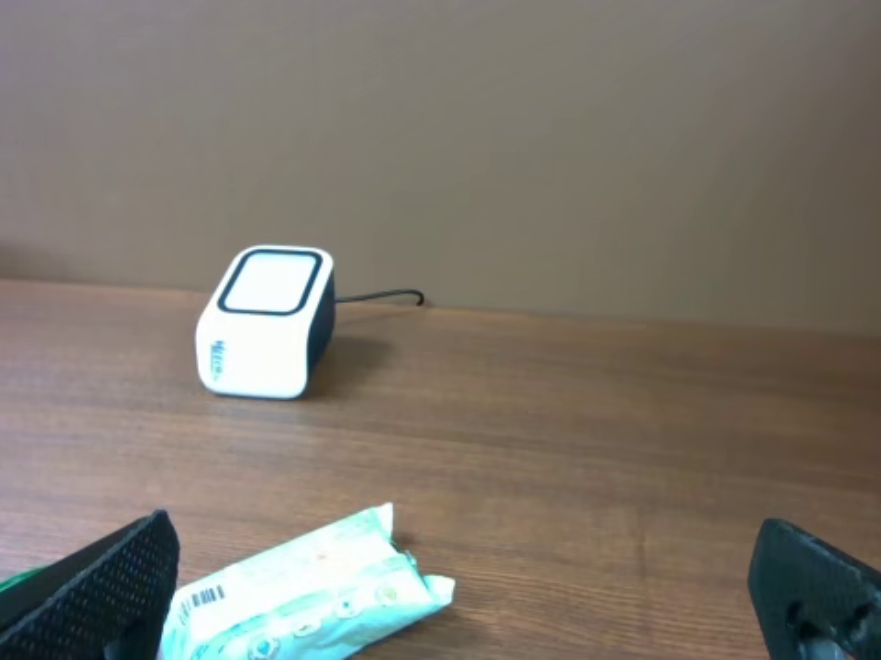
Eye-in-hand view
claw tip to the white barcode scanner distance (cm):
39
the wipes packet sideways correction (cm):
left 6
